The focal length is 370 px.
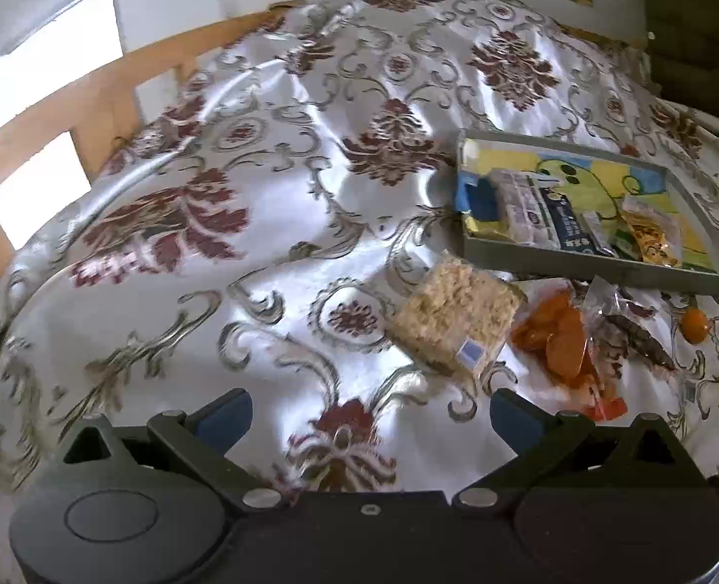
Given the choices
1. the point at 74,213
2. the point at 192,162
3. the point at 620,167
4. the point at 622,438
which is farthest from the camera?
the point at 620,167

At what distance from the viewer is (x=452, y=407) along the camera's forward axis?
0.213 m

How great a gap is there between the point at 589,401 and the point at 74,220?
483 mm

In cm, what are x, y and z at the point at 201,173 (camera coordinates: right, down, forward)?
(-16.2, -12.2, 34.2)

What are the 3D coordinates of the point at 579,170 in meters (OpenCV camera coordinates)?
(0.312, -0.177, 0.440)

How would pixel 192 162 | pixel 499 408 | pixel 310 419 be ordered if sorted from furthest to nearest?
pixel 192 162, pixel 310 419, pixel 499 408

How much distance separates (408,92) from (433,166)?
0.165 m

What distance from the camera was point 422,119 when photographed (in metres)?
0.476

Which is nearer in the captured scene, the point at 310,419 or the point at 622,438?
the point at 622,438

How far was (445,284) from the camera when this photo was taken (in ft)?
0.896

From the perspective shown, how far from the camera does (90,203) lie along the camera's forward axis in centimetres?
30.0

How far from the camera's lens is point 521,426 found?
0.346 feet

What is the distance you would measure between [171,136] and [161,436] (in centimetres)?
42.6

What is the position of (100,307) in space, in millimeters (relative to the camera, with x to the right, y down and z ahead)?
(-160, 8, 188)

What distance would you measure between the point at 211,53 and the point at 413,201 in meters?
0.525

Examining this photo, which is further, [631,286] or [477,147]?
[477,147]

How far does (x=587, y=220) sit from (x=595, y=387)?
0.218 metres

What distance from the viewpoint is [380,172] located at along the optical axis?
1.313 ft

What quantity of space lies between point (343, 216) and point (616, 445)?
0.308 m

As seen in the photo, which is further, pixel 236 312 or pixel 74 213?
pixel 74 213

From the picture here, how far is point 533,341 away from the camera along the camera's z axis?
0.257 m

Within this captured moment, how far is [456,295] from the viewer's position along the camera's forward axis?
10.48 inches

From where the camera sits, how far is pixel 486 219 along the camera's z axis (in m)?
0.354
